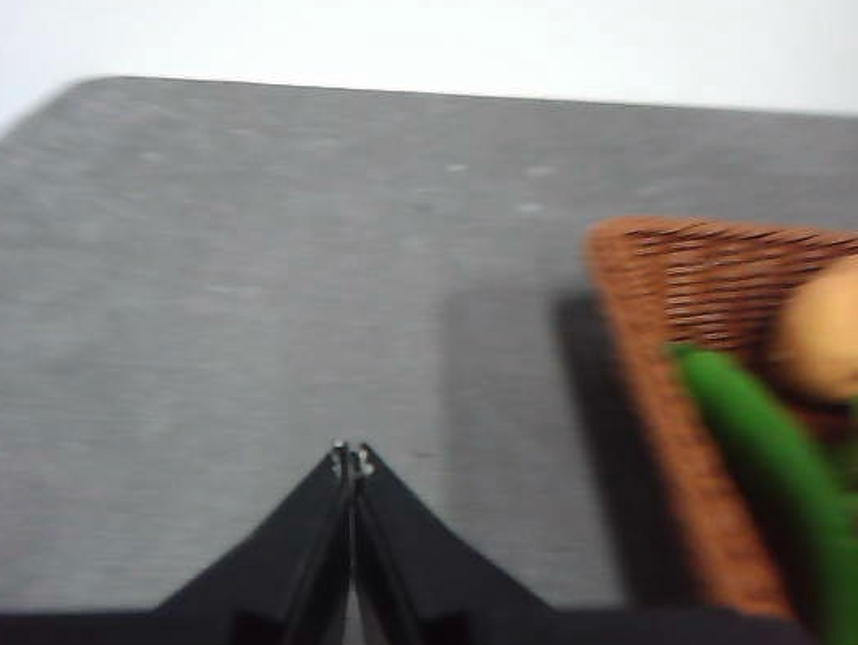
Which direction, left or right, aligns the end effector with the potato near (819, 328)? Right.
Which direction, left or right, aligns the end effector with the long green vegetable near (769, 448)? Right.
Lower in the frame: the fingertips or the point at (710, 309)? The fingertips.
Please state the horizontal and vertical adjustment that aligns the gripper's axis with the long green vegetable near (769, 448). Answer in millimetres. 147 millimetres right / 63 millimetres down.
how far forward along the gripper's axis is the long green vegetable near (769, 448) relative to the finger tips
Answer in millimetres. 124 millimetres.
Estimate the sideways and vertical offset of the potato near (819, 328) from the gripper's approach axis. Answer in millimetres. 190 millimetres right / 38 millimetres down.
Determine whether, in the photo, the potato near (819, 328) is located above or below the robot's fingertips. Above.
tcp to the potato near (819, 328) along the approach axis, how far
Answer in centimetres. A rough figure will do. 18 centimetres.
